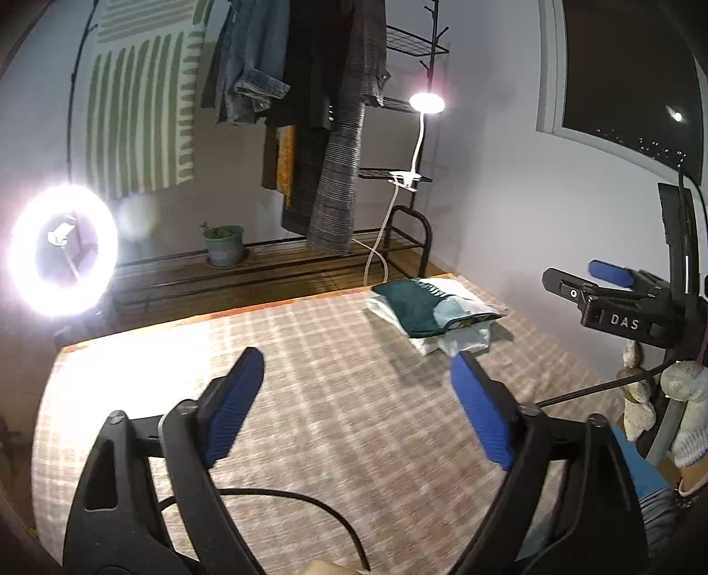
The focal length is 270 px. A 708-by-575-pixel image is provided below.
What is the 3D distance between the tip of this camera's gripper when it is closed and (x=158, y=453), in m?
0.10

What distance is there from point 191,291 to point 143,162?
629 mm

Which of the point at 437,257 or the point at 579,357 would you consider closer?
the point at 579,357

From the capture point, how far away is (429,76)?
890mm

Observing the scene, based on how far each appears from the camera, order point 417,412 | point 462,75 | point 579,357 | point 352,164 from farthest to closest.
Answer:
point 462,75 > point 579,357 > point 352,164 > point 417,412

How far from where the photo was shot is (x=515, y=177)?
101.7 cm

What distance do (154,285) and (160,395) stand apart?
0.57 meters

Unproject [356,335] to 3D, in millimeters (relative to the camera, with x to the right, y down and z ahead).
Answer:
(2, 103, 527)

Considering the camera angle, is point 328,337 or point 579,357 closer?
point 328,337

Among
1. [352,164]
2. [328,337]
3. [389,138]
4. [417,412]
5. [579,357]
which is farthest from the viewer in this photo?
[389,138]

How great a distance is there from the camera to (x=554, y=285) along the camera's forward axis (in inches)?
7.06

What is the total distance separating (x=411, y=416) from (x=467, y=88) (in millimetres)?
1485

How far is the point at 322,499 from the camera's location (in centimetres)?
24.8

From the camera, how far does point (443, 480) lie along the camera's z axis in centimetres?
27.7

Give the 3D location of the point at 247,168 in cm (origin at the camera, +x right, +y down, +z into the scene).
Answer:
(-54.4, -56.8, 121.0)

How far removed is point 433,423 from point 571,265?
0.96m

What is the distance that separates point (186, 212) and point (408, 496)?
144.4cm

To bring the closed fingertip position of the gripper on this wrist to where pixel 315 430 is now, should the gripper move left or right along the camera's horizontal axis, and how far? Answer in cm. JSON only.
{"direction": "left", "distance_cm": 5.5}

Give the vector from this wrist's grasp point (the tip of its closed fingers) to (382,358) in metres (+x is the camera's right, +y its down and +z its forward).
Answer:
(0.048, 0.103, 0.349)

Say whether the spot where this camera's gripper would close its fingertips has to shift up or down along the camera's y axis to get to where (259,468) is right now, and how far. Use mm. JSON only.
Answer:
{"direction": "down", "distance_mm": 203}

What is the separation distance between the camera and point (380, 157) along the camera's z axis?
4.898 ft

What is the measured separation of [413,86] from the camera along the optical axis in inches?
50.42

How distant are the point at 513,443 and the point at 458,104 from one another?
1.57m

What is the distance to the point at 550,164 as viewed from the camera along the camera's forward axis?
843 millimetres

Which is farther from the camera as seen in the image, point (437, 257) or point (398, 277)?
point (437, 257)

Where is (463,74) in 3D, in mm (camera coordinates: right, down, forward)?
(571, -1102, 1059)

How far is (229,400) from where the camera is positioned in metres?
0.08
